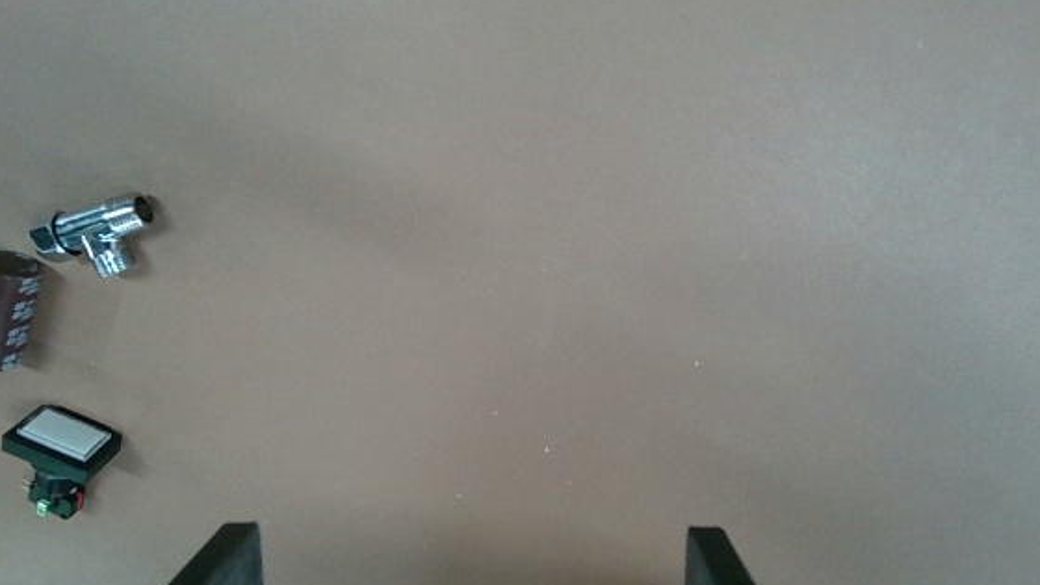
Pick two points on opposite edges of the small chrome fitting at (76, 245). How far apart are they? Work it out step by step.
True size ≈ 5.0 cm
Opposite edges: (39, 255), (136, 231)
Size in the image = √((136 - 39)² + (255 - 231)²) = 100 px
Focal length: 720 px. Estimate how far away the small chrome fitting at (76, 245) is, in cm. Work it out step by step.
Distance = focal length · true size / size in the image = 720 · 5.0 / 100 = 36.0 cm
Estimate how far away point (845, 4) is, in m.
0.333
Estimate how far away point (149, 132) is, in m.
0.370
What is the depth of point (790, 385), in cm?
38.7
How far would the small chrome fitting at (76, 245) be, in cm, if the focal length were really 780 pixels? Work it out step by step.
Distance = focal length · true size / size in the image = 780 · 5.0 / 100 = 39.0 cm
